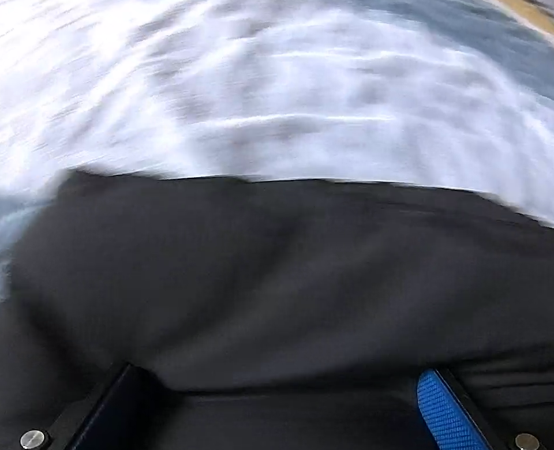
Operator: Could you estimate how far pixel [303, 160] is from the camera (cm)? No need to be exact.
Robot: Around 23 centimeters.
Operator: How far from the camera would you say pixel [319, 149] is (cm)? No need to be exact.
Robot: That's 24 centimeters.
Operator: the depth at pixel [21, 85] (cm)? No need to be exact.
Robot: Somewhere near 22 centimeters.
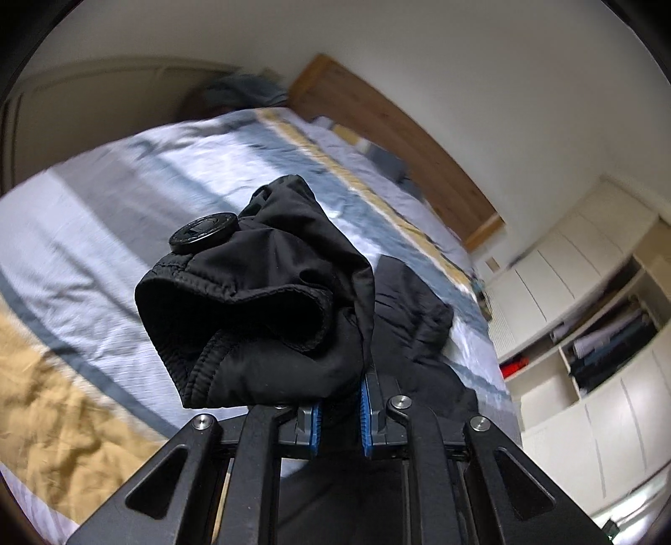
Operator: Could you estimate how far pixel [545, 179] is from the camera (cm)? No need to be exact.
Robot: Around 150 centimeters.
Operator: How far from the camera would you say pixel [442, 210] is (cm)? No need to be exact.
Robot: That's 176 centimeters.
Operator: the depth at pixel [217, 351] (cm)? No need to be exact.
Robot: Somewhere near 9 centimeters.
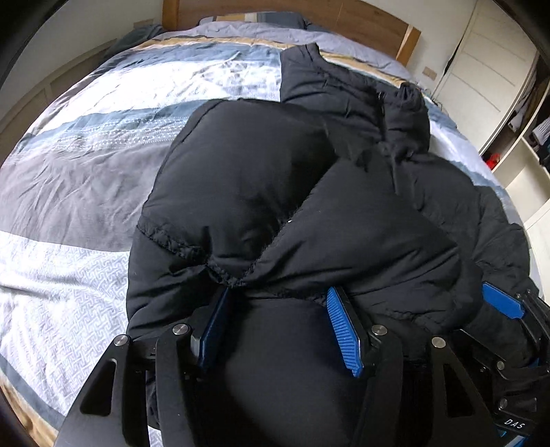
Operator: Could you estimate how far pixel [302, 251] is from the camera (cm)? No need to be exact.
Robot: Around 10 centimeters.
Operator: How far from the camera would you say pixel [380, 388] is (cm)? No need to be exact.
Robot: That's 5 centimeters.
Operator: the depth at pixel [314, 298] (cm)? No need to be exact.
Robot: Somewhere near 11 centimeters.
